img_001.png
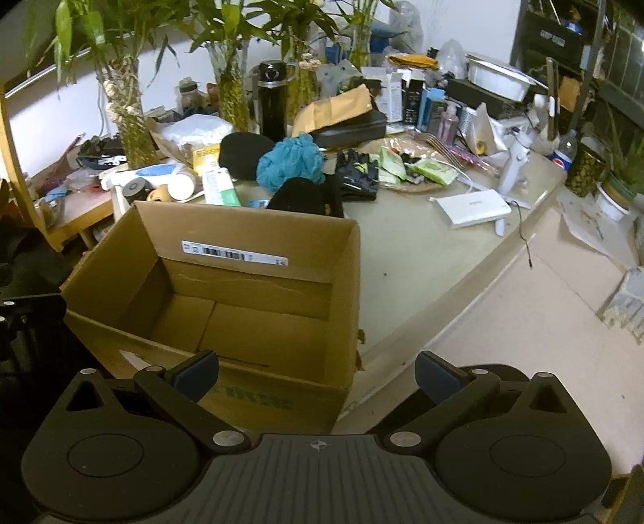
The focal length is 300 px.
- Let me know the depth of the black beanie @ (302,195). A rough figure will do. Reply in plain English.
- Somewhere near 0.42 m.
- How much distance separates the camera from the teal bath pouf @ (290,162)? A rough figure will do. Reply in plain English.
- Somewhere near 0.49 m.
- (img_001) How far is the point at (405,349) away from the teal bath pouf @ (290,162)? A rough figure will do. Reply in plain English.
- 0.36 m
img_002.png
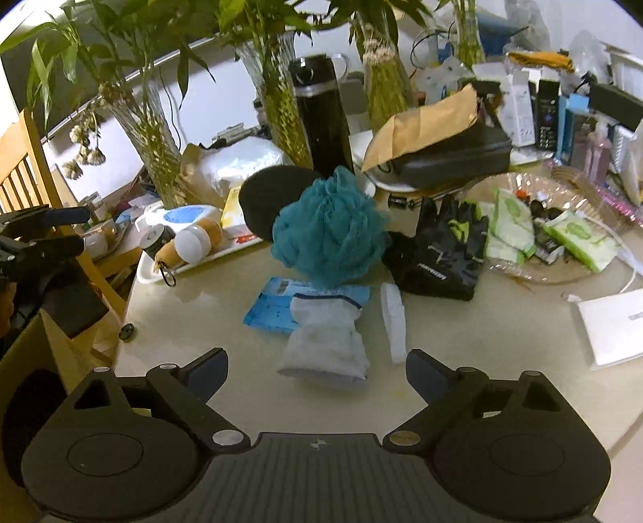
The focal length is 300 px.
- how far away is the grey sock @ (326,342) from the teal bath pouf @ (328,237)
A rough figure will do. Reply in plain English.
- I'd say 0.10 m.
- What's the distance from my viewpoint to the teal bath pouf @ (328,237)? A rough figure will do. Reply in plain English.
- Close to 0.28 m.
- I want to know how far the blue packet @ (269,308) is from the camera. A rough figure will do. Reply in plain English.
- Its depth is about 0.34 m.
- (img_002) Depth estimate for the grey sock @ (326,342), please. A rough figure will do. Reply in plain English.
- I'd estimate 0.25 m.
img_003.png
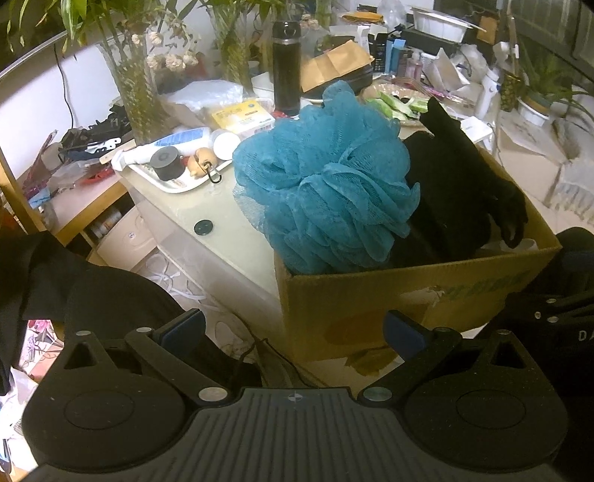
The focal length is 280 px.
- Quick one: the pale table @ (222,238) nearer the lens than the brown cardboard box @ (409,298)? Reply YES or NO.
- NO.
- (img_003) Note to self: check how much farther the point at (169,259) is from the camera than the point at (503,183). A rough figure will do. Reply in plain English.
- By about 0.72 m.
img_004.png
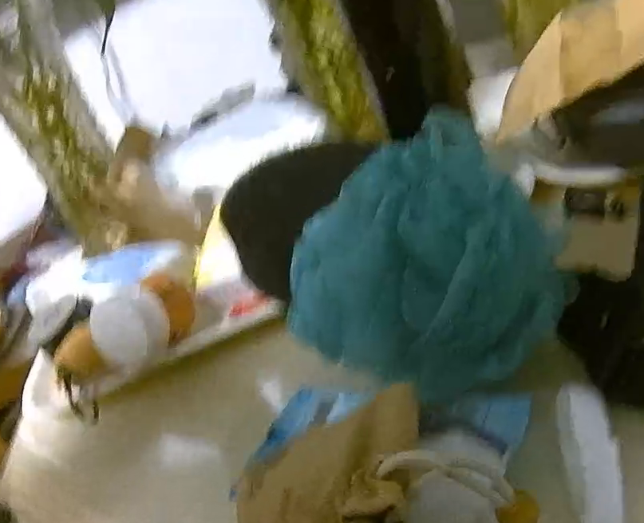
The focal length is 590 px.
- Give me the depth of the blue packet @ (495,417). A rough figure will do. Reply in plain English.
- About 0.24 m from the camera.
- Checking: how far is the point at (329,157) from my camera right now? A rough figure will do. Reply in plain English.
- Somewhere near 0.38 m.
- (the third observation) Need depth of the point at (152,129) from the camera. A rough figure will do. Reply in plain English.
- Its depth is about 0.50 m.
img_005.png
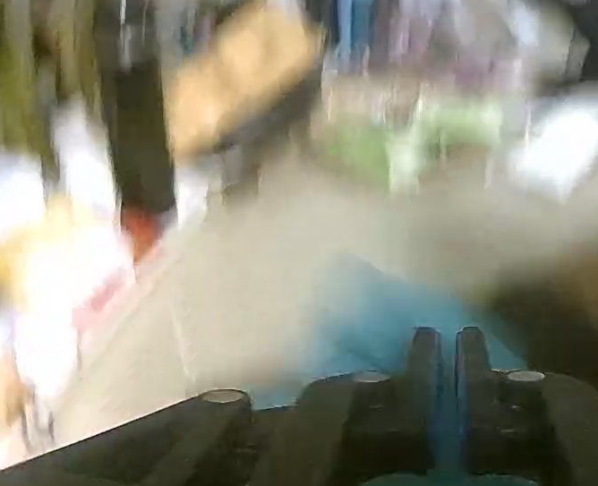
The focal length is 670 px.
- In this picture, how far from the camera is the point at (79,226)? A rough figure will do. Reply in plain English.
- Somewhere near 0.60 m.
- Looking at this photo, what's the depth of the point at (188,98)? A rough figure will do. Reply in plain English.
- 0.70 m, roughly.
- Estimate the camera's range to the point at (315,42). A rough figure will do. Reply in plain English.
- The depth is 0.70 m.
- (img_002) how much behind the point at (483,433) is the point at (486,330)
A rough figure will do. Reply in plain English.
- That's about 0.21 m.
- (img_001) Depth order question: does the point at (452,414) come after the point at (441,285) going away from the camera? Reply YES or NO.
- NO.
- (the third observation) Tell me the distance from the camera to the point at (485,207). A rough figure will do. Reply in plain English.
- Roughly 0.18 m from the viewpoint.
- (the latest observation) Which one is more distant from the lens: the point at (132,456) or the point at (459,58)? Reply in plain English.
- the point at (459,58)
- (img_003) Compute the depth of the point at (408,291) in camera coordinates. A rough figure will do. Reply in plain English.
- It's 0.18 m away.
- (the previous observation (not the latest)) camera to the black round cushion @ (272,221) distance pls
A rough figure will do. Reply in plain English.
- Somewhere near 0.37 m.
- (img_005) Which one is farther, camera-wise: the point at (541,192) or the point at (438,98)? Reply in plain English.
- The point at (438,98), by depth.
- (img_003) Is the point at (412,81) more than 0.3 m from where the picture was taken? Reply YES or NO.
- YES.
